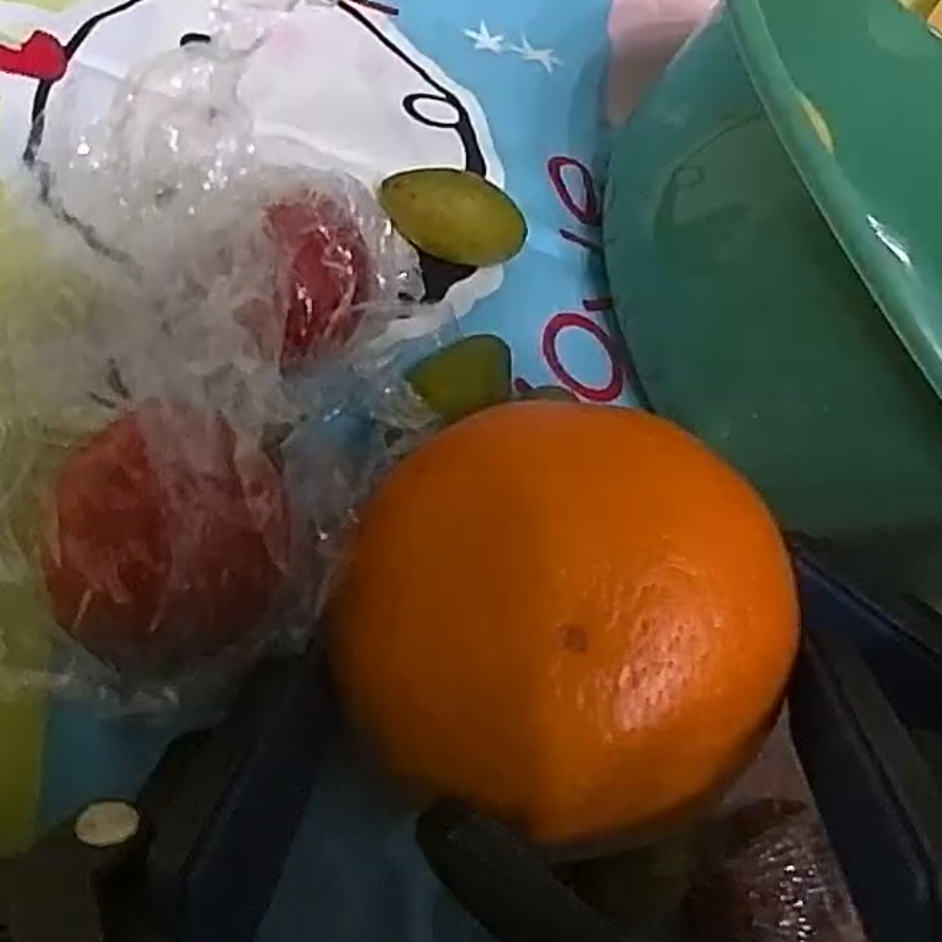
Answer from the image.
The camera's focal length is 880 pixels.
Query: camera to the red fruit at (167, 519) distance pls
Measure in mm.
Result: about 95mm
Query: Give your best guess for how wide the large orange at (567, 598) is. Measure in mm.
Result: about 58mm
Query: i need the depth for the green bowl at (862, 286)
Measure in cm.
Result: about 13.9cm
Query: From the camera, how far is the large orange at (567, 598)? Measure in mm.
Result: about 99mm
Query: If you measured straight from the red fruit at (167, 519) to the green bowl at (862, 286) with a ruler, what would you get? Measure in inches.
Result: about 4.3in
